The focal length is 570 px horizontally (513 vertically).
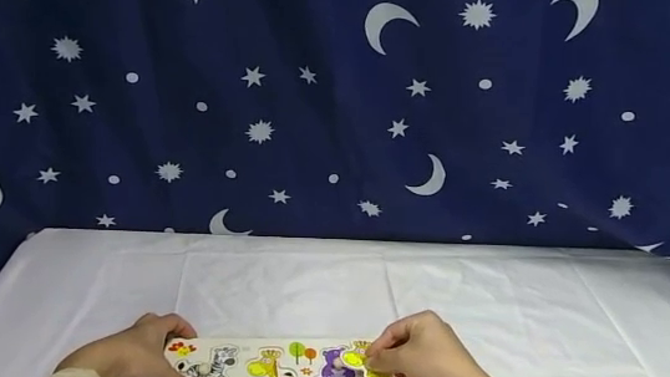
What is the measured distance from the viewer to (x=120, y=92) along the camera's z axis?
0.679 metres

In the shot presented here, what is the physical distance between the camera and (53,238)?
0.792 metres

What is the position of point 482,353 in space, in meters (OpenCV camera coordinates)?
(0.172, 0.213, 0.682)

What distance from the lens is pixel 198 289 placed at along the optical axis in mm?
733

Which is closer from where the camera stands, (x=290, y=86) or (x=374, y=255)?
(x=290, y=86)

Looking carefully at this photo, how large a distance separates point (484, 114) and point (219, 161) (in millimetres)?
344

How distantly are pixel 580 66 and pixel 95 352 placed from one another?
0.595 m

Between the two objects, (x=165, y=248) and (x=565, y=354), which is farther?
(x=165, y=248)

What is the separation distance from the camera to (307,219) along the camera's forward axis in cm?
82.2

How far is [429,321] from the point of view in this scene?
56.3 cm

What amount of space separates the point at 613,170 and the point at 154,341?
587 mm

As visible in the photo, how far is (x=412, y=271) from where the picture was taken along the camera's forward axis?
800 mm

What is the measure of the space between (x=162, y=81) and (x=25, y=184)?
0.250 metres

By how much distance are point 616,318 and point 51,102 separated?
763 millimetres

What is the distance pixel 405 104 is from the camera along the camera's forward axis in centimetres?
69.0

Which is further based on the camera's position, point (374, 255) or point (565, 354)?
point (374, 255)

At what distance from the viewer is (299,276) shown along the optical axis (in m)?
0.772

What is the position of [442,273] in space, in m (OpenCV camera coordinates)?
(0.148, 0.128, 0.798)

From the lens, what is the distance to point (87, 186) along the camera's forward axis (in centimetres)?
76.5

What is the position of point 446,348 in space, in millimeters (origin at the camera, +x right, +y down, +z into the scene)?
(101, 160, 529)

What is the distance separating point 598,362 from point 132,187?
2.063 feet
